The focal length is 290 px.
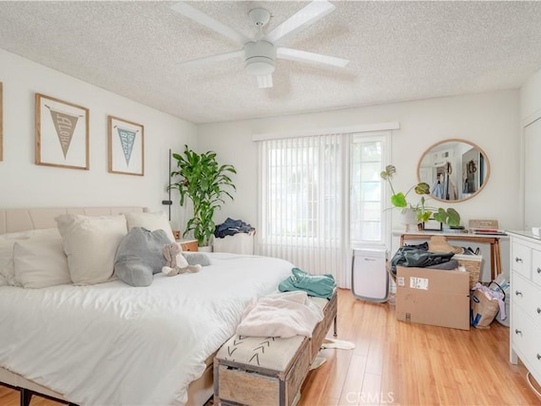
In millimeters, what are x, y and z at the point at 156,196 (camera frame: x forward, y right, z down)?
(3958, -1560, -92)

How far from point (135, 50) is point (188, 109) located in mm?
1597

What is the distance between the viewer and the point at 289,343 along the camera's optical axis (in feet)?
4.68

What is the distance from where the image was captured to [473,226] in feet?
10.7

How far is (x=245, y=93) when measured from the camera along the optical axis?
10.9 ft

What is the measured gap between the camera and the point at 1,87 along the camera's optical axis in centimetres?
233

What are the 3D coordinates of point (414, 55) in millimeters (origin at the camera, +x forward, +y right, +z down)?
(2402, 1205, -1237)

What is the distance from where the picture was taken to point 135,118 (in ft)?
11.8

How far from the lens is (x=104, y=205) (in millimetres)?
3215

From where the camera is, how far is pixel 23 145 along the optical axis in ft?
8.23

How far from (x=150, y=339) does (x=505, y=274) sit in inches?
145

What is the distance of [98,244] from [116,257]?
0.48 feet

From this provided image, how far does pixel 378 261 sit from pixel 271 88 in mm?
2324

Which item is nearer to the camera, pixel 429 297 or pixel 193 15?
pixel 193 15

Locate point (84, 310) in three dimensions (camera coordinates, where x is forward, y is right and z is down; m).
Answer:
(1.53, -0.98, 0.57)

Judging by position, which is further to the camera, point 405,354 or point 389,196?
point 389,196

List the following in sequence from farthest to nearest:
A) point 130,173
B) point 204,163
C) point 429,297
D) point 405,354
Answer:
point 204,163
point 130,173
point 429,297
point 405,354

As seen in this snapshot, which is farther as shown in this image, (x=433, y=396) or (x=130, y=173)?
(x=130, y=173)

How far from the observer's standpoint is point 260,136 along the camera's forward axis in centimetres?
426

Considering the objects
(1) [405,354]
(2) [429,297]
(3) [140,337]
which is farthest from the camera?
(2) [429,297]

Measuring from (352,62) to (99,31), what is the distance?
2017 millimetres

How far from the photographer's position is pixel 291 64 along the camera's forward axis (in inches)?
102

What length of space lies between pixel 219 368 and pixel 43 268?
1.39m
